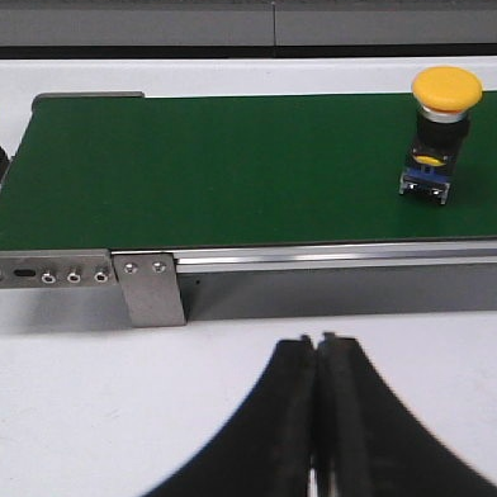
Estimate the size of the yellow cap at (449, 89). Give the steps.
Real size: about 3.7 cm
Edges: (412, 89), (482, 89)
Size in the image = 482 - 412 = 70 px
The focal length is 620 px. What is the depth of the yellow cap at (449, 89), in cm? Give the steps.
Distance = focal length * real size / size in the image = 620 * 3.7 / 70 = 32.8 cm
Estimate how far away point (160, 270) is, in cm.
35.8
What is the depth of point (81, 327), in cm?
39.6
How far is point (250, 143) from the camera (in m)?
0.420
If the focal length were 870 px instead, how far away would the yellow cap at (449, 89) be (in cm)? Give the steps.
Distance = focal length * real size / size in the image = 870 * 3.7 / 70 = 46.0 cm
